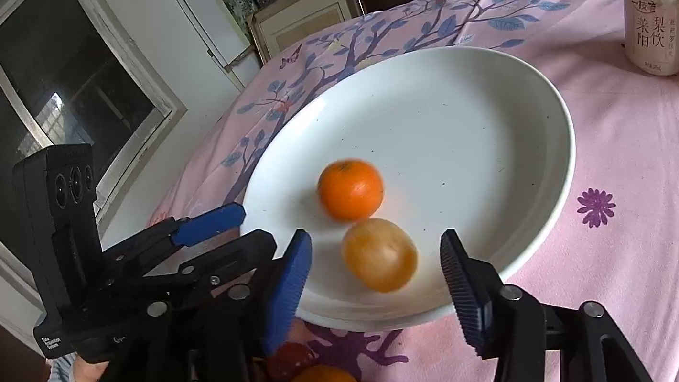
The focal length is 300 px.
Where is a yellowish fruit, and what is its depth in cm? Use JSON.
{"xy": [379, 250], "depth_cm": 14.3}
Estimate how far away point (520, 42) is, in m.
0.272
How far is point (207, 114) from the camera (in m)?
1.230
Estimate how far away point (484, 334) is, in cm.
6.8
